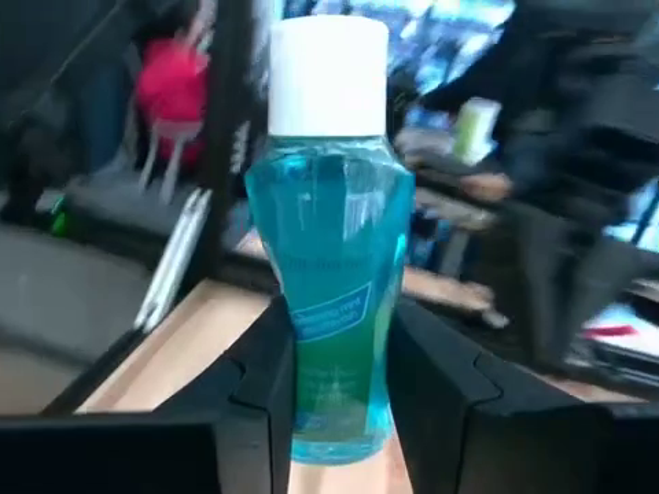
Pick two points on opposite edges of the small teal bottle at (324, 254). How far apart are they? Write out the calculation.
Real size ~ 2.7 cm
Edges: (268, 254), (404, 254)
Size in the image = 404 - 268 = 136 px
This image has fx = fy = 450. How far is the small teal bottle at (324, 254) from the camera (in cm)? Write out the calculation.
Depth = focal length * real size / size in the image = 450 * 2.7 / 136 = 8.9 cm
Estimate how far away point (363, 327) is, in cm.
9.0
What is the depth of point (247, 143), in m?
0.47
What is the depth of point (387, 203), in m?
0.09
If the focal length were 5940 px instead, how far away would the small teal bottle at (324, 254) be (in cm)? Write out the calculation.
Depth = focal length * real size / size in the image = 5940 * 2.7 / 136 = 117.9 cm
